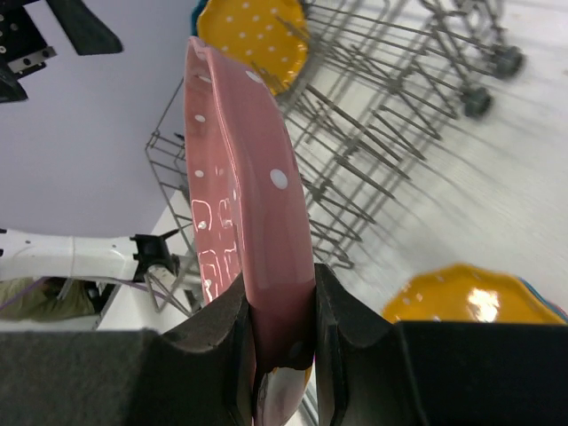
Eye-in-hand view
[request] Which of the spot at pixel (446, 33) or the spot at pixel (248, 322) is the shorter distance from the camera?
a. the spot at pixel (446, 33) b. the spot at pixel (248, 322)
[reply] b. the spot at pixel (248, 322)
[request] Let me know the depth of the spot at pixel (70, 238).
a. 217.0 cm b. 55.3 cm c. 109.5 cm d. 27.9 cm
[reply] b. 55.3 cm
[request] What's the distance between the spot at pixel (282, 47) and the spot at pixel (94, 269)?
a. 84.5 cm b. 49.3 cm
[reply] b. 49.3 cm
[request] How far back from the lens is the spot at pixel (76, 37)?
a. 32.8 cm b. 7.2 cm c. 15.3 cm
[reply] a. 32.8 cm
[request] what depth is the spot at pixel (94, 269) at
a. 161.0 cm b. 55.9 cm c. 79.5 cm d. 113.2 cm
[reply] b. 55.9 cm
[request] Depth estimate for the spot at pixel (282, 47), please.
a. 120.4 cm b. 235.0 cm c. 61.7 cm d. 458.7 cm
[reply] c. 61.7 cm
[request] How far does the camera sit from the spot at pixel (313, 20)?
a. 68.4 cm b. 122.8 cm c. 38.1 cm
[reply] a. 68.4 cm
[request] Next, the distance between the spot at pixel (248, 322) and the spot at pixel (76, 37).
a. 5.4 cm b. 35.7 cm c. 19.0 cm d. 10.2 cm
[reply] b. 35.7 cm
